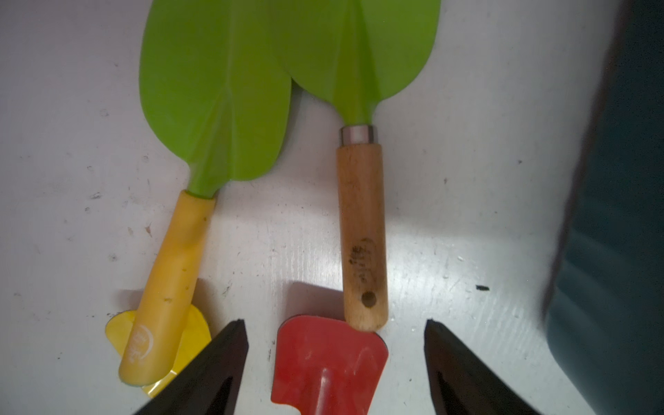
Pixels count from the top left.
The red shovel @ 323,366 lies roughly 3 inches from the fingertips.
